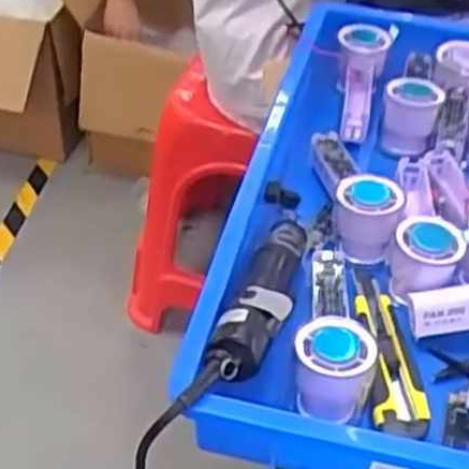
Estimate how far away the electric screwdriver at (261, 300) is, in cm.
59.3
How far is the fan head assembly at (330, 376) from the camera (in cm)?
56.6
